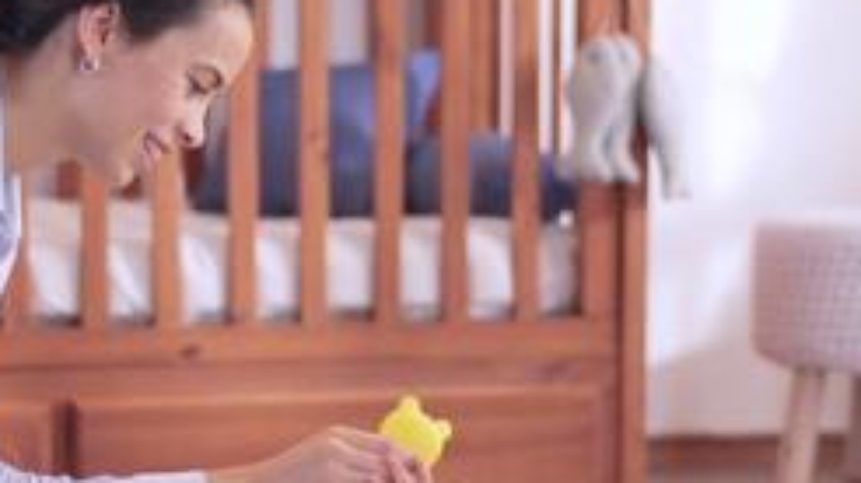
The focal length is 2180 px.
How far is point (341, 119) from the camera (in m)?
3.27
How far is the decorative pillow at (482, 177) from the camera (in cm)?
296.1
